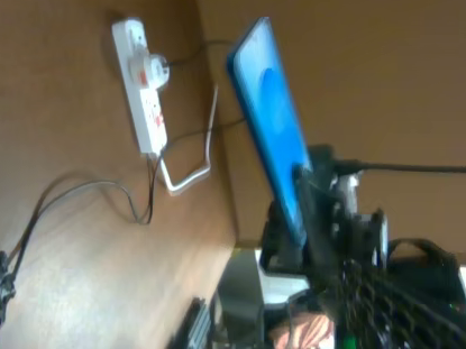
forward TCP travel left to the phone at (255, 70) = 15.6 cm
the phone side relative to gripper (left/right) = right
